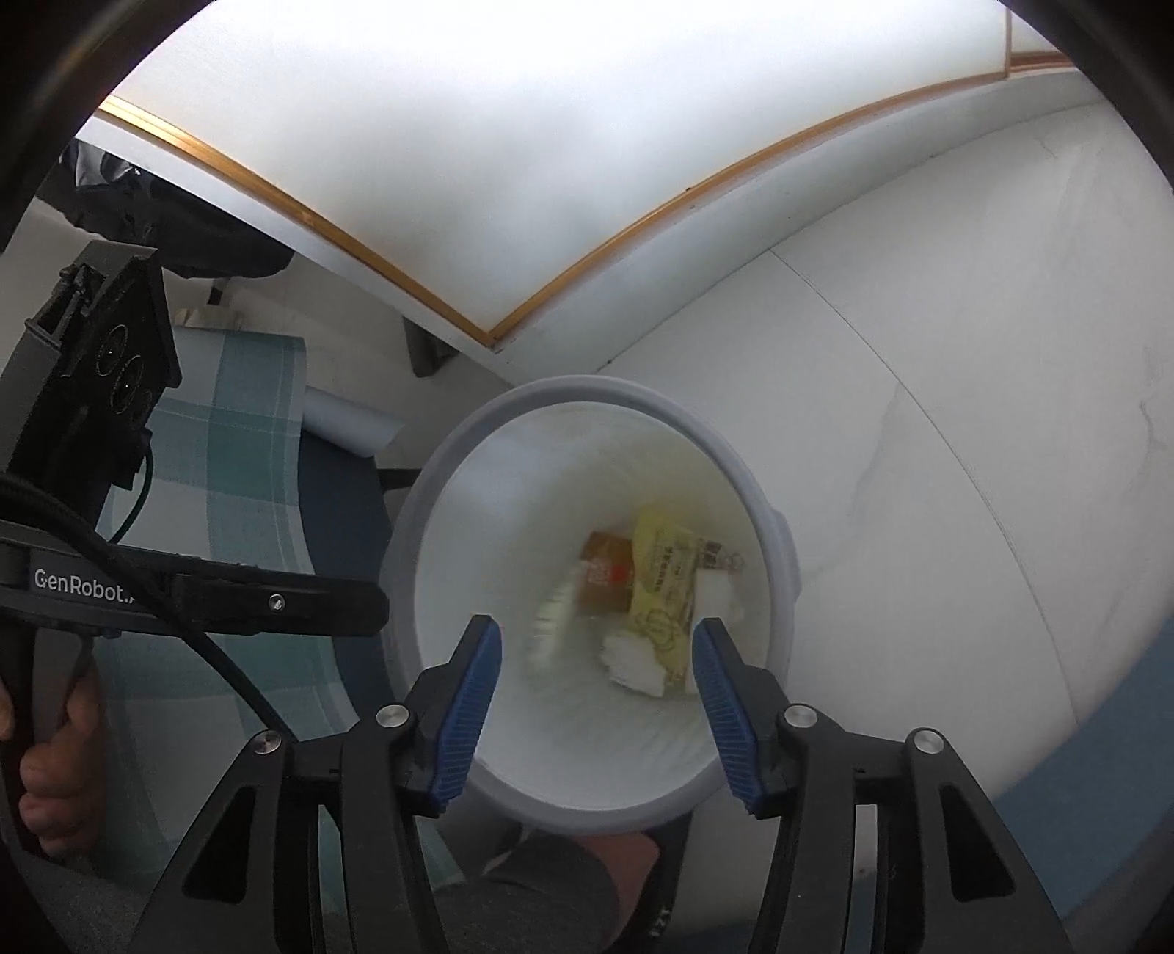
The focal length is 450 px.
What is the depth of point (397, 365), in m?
0.570
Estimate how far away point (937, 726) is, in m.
0.257
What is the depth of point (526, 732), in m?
0.229
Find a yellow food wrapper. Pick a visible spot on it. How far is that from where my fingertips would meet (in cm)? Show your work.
Where the fingertips would meet: at (602, 634), depth ≈ 12.9 cm
Yellow food wrapper: at (666, 551), depth ≈ 31.6 cm
Ahead = object depth - fingertip depth = 31.6 - 12.9 = 18.7 cm
Right of the fingertips ≈ 4.7 cm
Down from the fingertips ≈ -0.7 cm
Distance = sqrt(ahead^2 + right^2 + down^2) = sqrt(18.7^2 + 4.7^2 + (-0.7)^2) = 19.3 cm
